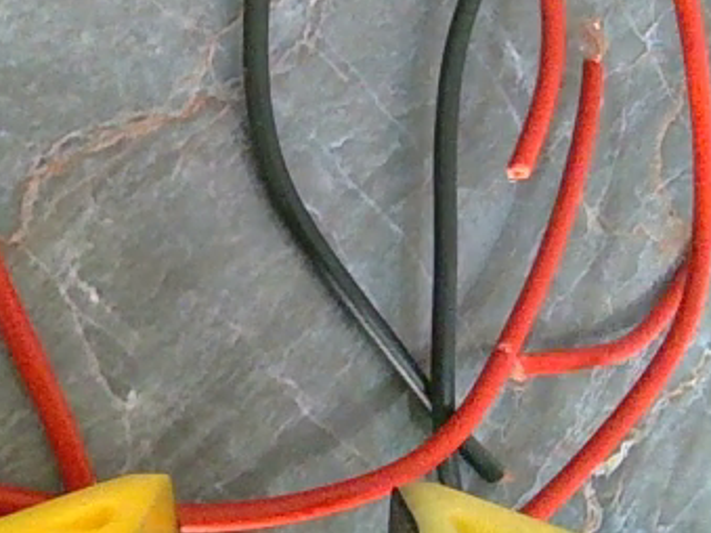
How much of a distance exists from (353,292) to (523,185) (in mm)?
38

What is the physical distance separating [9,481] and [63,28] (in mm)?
51

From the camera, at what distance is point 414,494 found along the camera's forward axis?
0.292 feet

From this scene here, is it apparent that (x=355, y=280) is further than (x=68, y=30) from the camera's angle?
Yes

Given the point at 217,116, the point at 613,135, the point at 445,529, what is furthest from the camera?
the point at 613,135

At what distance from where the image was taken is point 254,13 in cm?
10.1

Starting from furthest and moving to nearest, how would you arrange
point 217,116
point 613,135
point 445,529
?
point 613,135
point 217,116
point 445,529

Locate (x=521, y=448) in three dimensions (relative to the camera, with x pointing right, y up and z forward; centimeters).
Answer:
(2.5, -2.8, 13.1)

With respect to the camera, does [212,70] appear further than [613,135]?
No

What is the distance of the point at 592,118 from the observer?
133mm

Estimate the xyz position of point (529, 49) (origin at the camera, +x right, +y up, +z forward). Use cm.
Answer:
(2.7, 3.5, 13.3)

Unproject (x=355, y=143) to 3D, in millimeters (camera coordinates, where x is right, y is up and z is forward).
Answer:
(0, 17, 114)

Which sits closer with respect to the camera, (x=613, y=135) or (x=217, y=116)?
(x=217, y=116)

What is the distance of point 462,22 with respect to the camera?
11.8cm

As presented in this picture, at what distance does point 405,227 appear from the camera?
11.8cm

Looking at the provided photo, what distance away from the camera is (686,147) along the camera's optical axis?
0.510ft

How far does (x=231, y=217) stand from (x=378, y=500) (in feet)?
0.146

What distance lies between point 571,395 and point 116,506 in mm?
80

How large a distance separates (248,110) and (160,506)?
0.049 m

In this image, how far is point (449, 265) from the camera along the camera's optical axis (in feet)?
0.378

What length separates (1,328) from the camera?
0.281ft

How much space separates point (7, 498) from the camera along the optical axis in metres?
0.086

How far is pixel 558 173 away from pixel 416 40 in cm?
3.4
